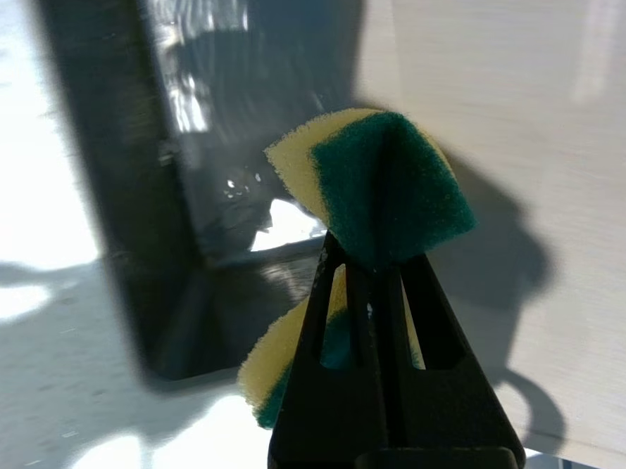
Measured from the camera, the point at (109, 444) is 24 cm away.
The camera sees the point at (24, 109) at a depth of 21 cm.
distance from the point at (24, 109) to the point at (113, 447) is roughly 17 cm
